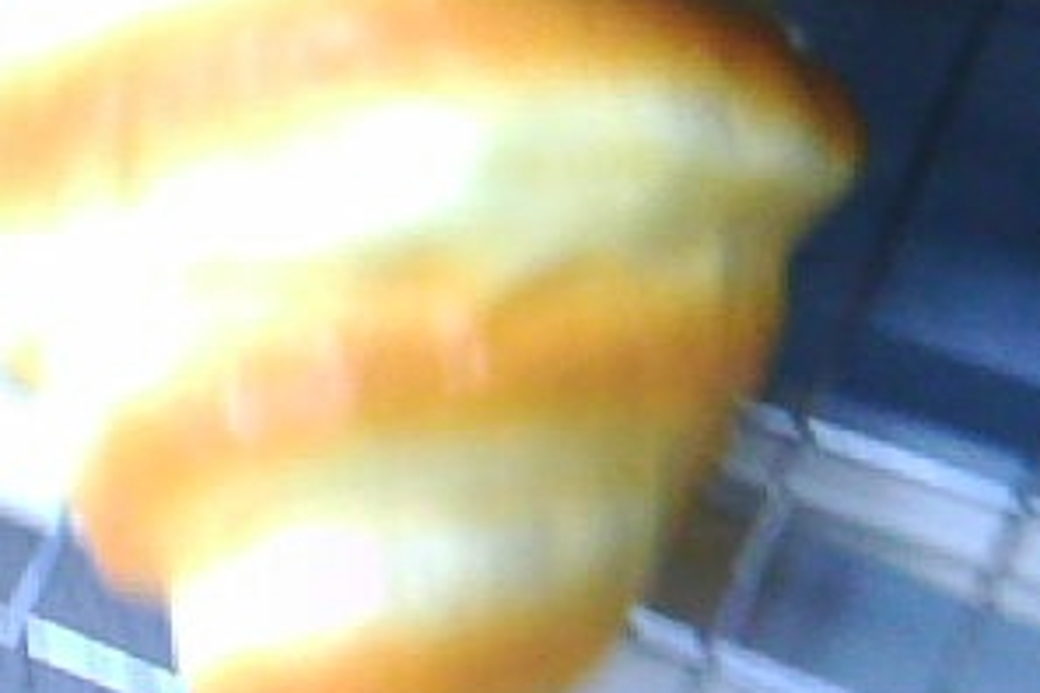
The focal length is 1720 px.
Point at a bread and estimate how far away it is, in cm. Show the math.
Location: (393, 155)
Edges: (68, 443), (785, 39)
Span in the image = sqrt((785 - 68)^2 + (443 - 39)^2) = 823 px
Physical span: about 7.0 cm
Depth = focal length * physical span / span in the image = 1720 * 7.0 / 823 = 14.6 cm
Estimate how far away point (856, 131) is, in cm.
15.4
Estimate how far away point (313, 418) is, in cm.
14.1
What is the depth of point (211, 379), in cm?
14.1
